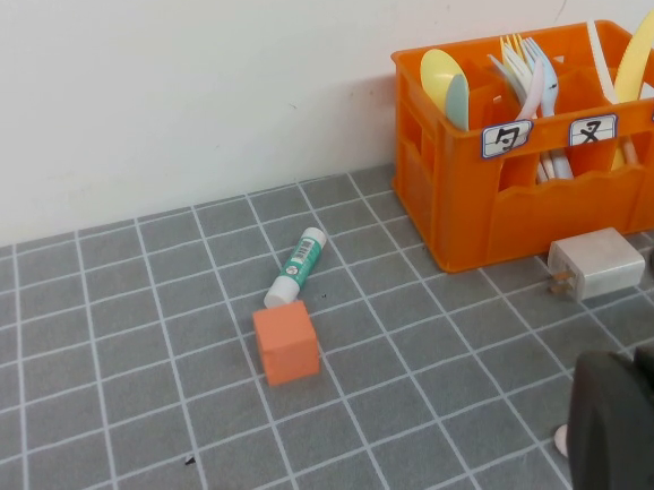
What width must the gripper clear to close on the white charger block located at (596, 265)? 6.7 cm
